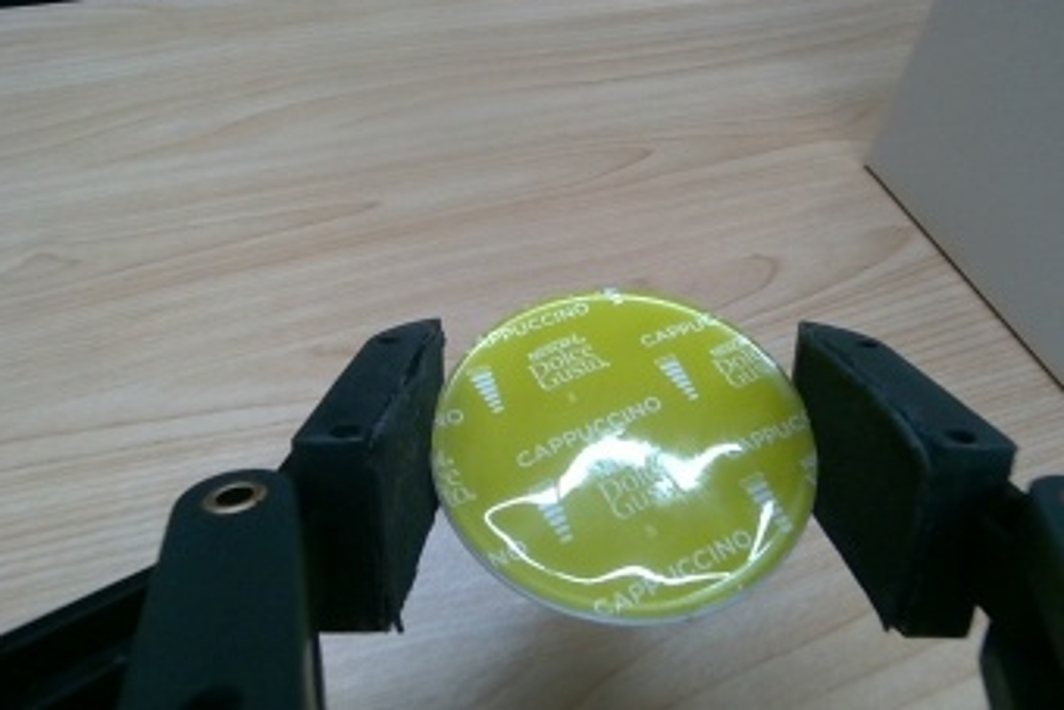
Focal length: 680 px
How broad is the yellow-lidded coffee capsule? Use metres. Round it.
Around 0.05 meters

Estimate depth: the yellow-lidded coffee capsule. Use metres. Round it.
Around 0.09 meters

